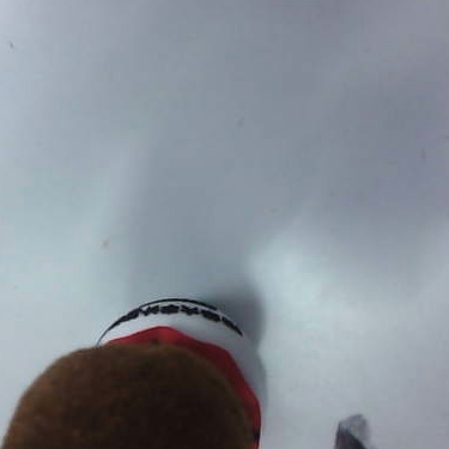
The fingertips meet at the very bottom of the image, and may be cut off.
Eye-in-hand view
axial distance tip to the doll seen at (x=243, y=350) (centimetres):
6.2
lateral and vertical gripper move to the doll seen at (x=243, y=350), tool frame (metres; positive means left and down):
(-0.023, 0.040)
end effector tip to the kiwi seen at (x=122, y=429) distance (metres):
0.006
